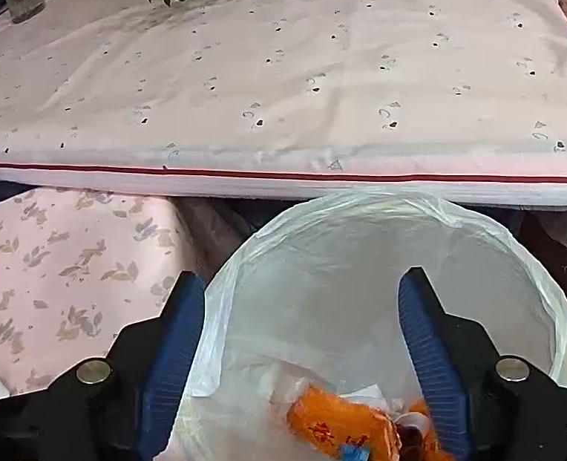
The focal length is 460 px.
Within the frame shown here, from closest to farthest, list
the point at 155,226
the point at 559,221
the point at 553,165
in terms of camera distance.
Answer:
1. the point at 553,165
2. the point at 559,221
3. the point at 155,226

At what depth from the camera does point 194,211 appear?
452mm

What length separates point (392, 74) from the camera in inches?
16.56

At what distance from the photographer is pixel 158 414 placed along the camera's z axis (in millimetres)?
85

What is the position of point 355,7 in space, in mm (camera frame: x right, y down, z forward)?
(92, -288, 542)

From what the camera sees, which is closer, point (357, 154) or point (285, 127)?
point (357, 154)

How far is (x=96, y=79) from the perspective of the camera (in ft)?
1.809

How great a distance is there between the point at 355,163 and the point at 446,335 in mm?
263

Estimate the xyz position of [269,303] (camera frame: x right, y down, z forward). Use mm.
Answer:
(-11, 56, 350)

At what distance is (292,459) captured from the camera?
354 millimetres

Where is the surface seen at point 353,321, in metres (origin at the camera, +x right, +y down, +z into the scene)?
(0.065, 0.086, 0.424)

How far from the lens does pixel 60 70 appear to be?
2.012 feet

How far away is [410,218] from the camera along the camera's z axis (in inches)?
12.96

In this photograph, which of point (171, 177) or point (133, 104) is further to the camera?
point (133, 104)

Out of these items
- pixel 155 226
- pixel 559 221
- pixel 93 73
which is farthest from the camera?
pixel 93 73

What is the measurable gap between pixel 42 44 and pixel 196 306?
0.830m

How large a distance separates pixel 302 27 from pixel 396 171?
0.944ft

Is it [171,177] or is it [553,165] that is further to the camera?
[171,177]

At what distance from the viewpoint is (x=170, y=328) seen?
0.101 meters

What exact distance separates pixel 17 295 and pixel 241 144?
25.1 cm

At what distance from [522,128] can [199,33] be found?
0.442 m

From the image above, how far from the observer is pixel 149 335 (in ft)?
0.320

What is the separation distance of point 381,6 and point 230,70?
21.9 cm
